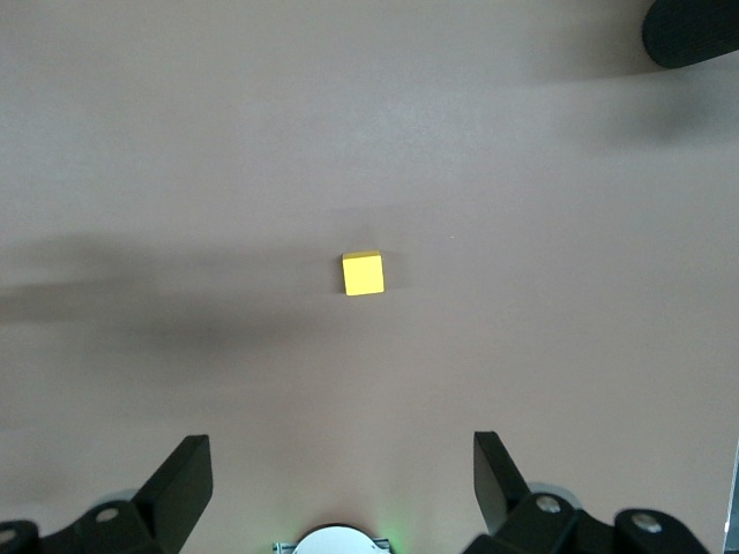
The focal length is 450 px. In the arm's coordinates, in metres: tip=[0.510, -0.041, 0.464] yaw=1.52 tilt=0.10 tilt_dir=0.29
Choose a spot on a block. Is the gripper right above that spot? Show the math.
Block: pixel (364, 274)
Spot straight below the gripper: (350, 257)
Gap right in the image ~ 0.018 m
Gap up in the image ~ -0.020 m
Image right, in the arm's axes = (cos(yaw), sin(yaw)) = (cos(1.52), sin(1.52)) = (0.051, 0.999)
Image up, in the arm's axes = (-sin(yaw), cos(yaw)) = (-0.999, 0.051)
Move = gap right * image right + gap up * image up = 0.018 * (0.051, 0.999) + (-0.020) * (-0.999, 0.051) = (0.021, 0.017) m
Goal = tip + move = (0.510, -0.041) + (0.021, 0.017) = (0.531, -0.024) m
Distance to move = sqrt(0.021**2 + 0.017**2) = 0.027 m
Lined up (within 0.02 m)? 0.027 >= 0.02, so no
